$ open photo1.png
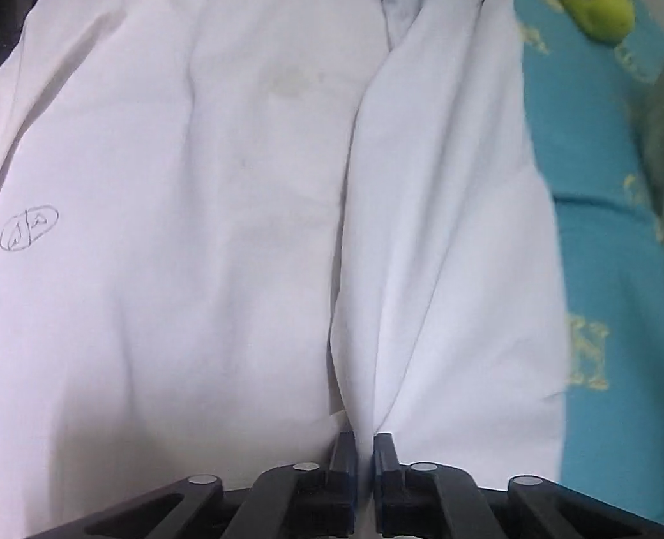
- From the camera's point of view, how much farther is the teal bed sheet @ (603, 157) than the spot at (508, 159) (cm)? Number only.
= 10.2
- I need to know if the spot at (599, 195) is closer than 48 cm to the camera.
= yes
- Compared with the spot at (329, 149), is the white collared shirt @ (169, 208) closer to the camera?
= yes
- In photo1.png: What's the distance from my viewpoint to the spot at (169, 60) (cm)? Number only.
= 21.4
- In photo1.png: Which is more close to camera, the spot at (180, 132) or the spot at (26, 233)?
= spot at (26, 233)
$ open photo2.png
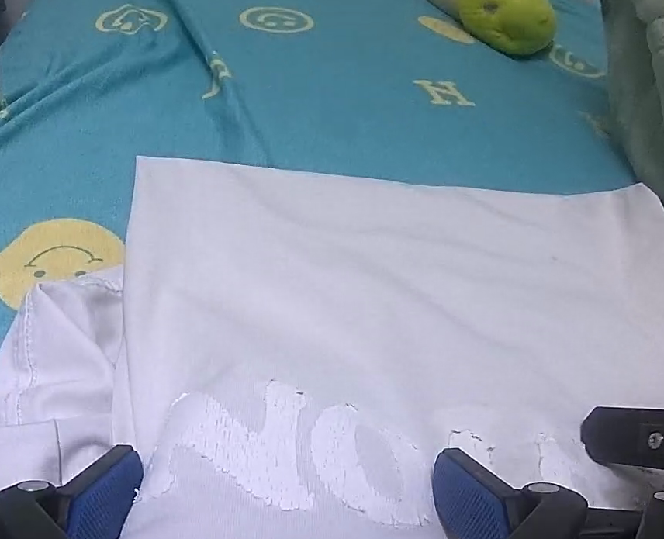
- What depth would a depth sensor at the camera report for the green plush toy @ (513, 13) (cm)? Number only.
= 62.1
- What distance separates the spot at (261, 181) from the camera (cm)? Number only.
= 27.3
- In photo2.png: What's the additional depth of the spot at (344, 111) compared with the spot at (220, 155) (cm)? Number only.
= 7.3
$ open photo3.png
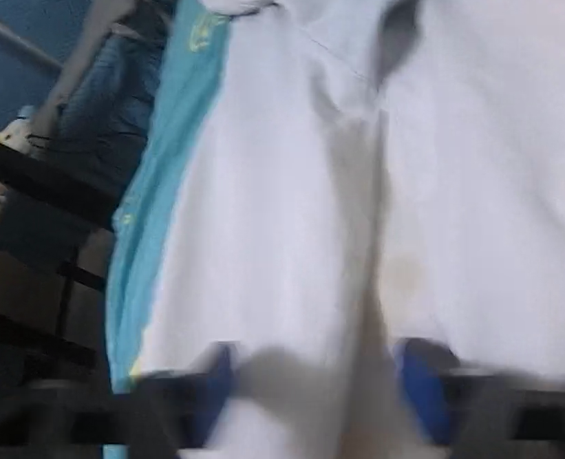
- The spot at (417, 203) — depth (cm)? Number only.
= 17.7
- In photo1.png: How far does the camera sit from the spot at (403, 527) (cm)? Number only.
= 9.5
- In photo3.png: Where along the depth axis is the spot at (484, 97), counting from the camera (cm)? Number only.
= 17.0
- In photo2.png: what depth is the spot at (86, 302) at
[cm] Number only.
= 20.7
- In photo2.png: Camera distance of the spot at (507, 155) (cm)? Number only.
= 40.4
